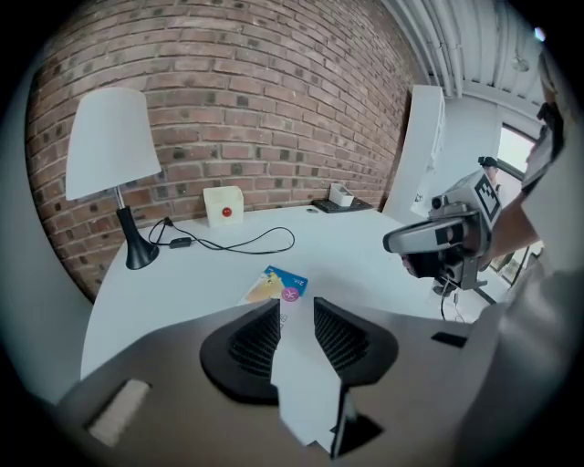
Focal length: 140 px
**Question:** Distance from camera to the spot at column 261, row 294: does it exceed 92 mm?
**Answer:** Yes.

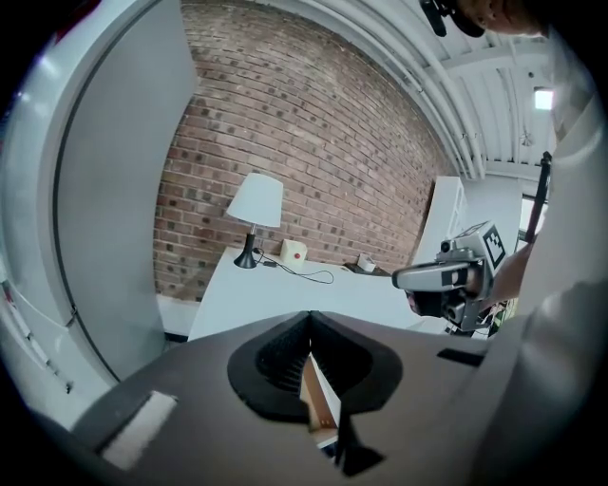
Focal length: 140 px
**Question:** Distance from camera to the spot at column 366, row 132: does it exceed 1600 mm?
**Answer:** No.

